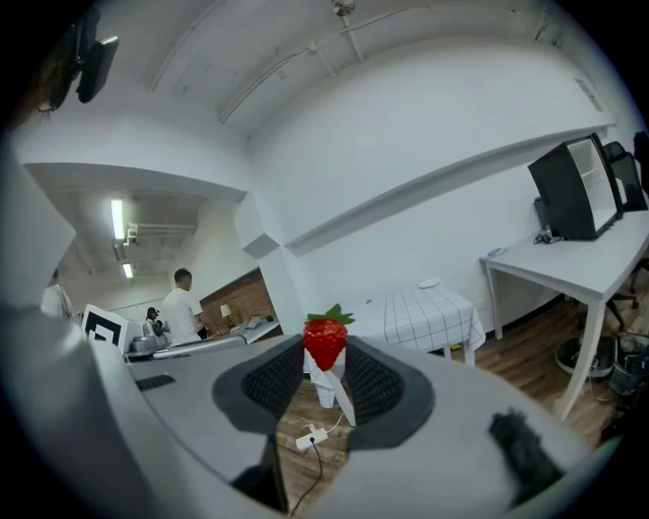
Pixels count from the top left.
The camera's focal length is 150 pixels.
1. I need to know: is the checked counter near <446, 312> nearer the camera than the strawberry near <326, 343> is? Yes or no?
no
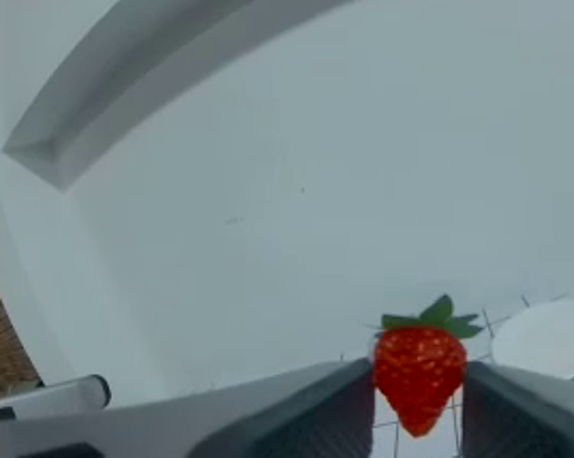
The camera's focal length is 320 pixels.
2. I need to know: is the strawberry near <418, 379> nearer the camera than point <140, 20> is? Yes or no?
yes
